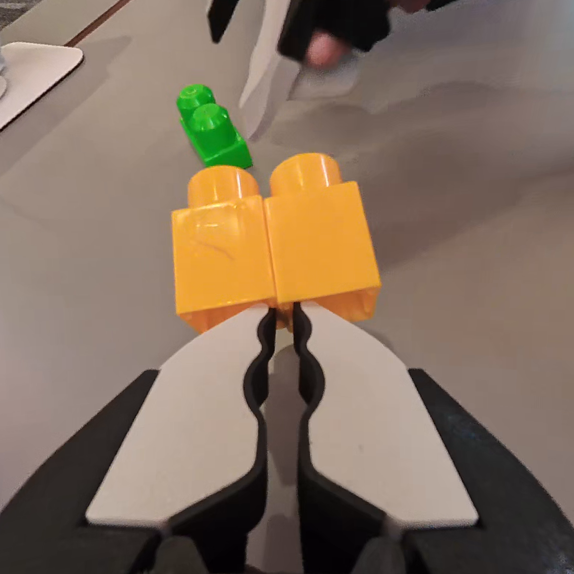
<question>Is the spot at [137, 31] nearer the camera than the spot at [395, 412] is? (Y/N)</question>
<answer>N.</answer>
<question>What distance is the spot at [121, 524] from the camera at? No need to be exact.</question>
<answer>6 centimetres or so.</answer>
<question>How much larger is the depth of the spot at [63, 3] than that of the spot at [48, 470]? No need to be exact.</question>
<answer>Around 52 centimetres, I think.</answer>
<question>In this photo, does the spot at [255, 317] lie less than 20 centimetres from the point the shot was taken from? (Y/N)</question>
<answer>Y.</answer>
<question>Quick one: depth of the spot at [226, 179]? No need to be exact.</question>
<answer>It's about 15 centimetres away.</answer>
